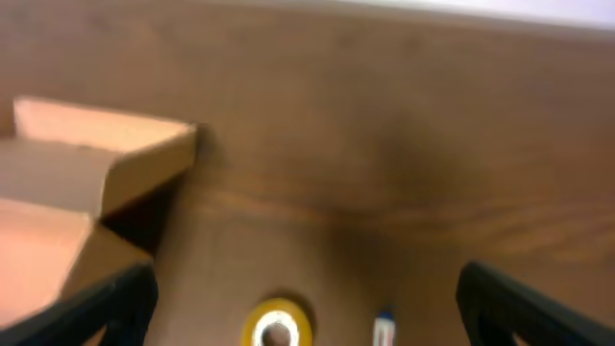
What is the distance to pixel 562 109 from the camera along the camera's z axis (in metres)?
0.374

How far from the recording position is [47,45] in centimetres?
39.0

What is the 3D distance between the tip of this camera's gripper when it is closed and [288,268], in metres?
0.188

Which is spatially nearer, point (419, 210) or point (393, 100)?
point (419, 210)

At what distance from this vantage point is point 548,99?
1.249ft

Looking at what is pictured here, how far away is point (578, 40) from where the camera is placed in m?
0.435

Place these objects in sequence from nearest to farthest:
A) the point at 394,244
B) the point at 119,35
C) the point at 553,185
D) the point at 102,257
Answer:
1. the point at 102,257
2. the point at 394,244
3. the point at 553,185
4. the point at 119,35

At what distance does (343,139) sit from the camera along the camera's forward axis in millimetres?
341

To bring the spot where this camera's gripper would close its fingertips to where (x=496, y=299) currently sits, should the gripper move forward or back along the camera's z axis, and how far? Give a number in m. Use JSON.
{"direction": "back", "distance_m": 0.019}

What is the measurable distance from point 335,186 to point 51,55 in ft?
1.267

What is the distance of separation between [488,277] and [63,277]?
204 mm

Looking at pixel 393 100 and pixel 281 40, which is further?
pixel 281 40

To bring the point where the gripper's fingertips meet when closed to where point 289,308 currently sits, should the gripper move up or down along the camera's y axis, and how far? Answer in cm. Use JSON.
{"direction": "down", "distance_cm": 7.3}

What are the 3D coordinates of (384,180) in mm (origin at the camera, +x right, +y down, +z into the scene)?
(82, 9, 320)

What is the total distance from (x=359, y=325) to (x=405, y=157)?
0.174 metres

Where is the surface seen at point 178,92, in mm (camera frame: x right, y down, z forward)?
(-147, -92, 362)

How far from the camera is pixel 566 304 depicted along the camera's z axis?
0.269 metres

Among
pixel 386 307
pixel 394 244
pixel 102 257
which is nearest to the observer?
pixel 102 257

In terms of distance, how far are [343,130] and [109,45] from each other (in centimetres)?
31.8

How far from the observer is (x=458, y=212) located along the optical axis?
305 millimetres

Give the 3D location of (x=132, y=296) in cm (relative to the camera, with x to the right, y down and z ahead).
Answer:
(-4.4, 3.2, 7.9)

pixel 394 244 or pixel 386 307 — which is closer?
pixel 386 307

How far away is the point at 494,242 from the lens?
292 mm

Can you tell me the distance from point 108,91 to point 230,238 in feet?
0.769

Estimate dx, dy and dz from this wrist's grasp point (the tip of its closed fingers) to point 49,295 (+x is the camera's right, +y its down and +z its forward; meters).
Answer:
(-0.137, 0.032, 0.071)

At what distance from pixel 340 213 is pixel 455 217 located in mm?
112

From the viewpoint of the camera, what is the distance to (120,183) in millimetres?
206
